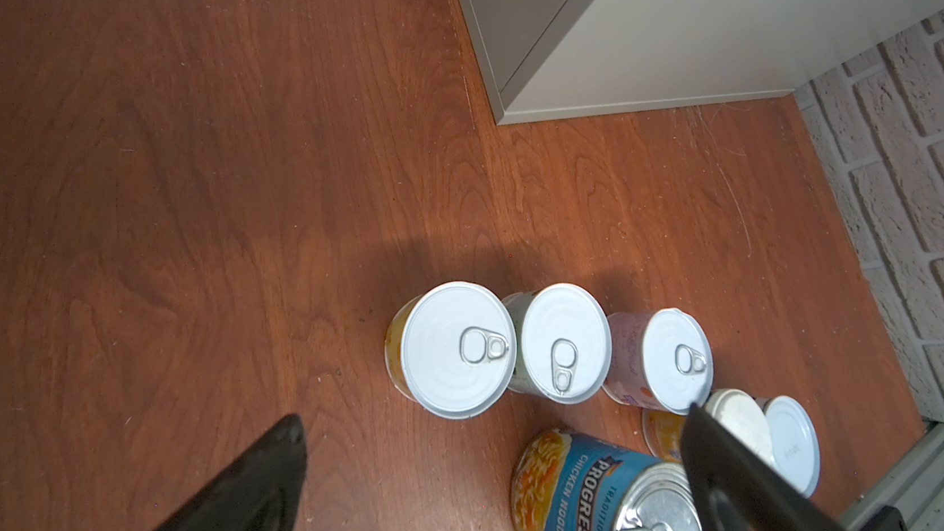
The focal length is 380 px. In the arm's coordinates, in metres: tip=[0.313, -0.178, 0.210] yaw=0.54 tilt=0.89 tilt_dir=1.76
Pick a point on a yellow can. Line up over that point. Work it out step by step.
Yellow can: at (456, 349)
Going straight down, the gripper lands at: (378, 388)
Error right in the picture ~ 0.037 m
Error up in the picture ~ 0.022 m
Picture right, in the arm's axes = (cos(yaw), sin(yaw)) = (cos(0.54), sin(0.54)) = (0.858, 0.514)
Picture up, in the arm's axes = (-sin(yaw), cos(yaw)) = (-0.514, 0.858)
Move = error right * picture right + error up * picture up = 0.037 * (0.858, 0.514) + 0.022 * (-0.514, 0.858) = (0.020, 0.038) m
Target = tip + move = (0.313, -0.178) + (0.020, 0.038) = (0.333, -0.140) m
Length of the move = sqrt(0.020**2 + 0.038**2) = 0.043 m
Lined up to begin with (within 0.02 m)? 0.043 >= 0.02, so no
